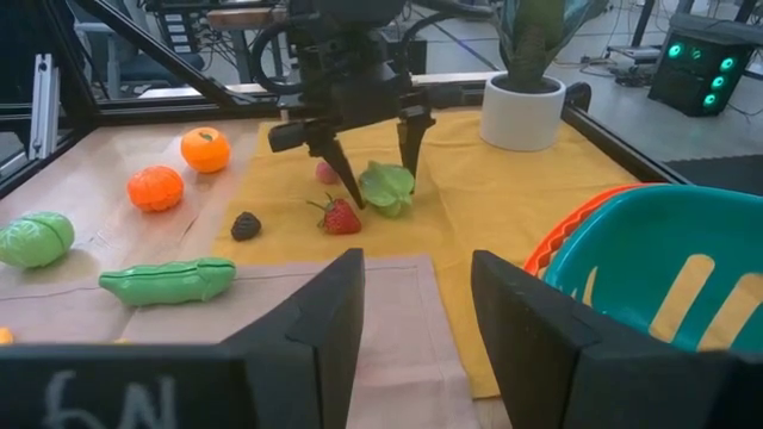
To bring the fruit at (340, 222) to the green toy vegetable at (175, 281), should the robot move it toward the left or the right side of the image?
left
Is the green toy vegetable at (175, 281) narrow enough relative to a 50 mm gripper opening?
yep
